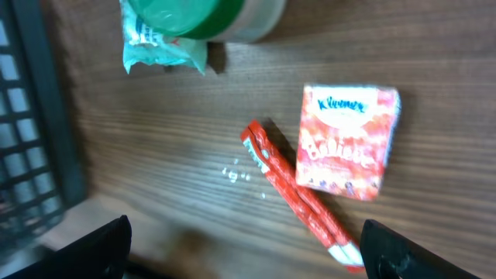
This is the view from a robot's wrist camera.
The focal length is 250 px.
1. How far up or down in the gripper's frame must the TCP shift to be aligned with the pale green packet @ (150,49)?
5.4 centimeters up
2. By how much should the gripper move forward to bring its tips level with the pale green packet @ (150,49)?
12.9 centimeters
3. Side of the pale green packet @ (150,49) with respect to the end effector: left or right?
left
